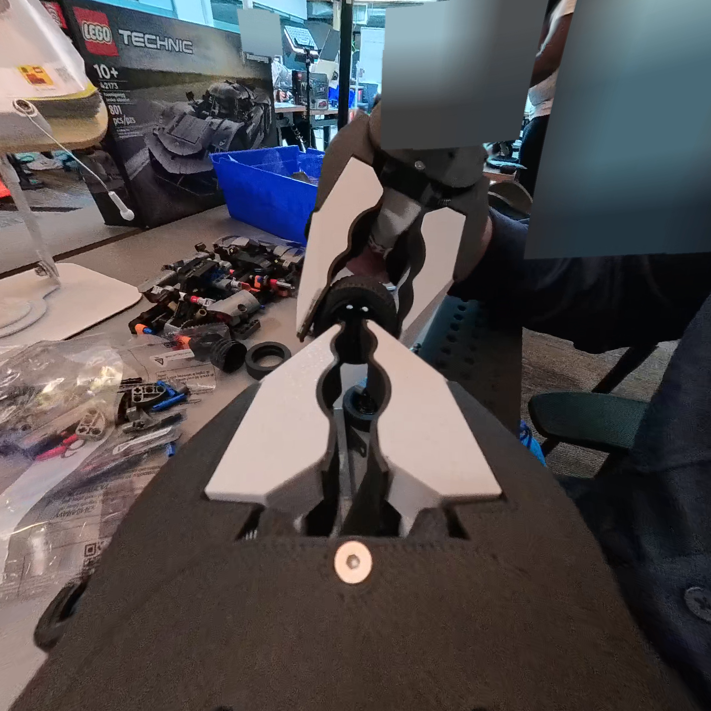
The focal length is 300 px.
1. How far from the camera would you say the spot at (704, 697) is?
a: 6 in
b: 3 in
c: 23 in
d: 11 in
a
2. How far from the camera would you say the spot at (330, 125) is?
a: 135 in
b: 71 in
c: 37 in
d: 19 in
a
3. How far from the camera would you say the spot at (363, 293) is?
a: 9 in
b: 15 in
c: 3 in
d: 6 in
d
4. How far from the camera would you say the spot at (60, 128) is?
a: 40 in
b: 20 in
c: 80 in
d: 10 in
d
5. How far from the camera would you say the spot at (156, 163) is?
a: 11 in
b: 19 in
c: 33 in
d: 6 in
b
